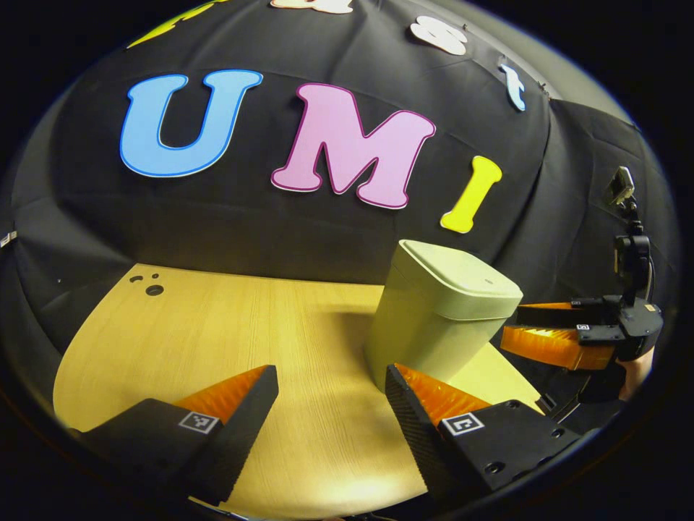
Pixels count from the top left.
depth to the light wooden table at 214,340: 39.8 centimeters.
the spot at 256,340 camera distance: 43.9 centimeters.
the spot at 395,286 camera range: 40.9 centimeters.
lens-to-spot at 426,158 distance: 53.5 centimeters.
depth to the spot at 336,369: 42.5 centimeters.
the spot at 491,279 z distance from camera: 33.9 centimeters.
